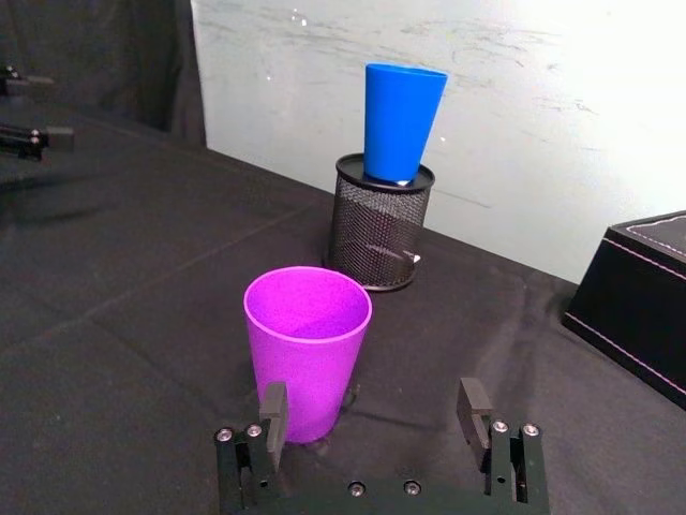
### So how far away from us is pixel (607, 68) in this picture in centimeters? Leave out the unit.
56

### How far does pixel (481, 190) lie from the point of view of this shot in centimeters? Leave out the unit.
72

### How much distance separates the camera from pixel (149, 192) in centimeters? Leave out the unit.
50

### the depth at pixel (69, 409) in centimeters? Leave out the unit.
23

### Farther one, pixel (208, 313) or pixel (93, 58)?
pixel (93, 58)

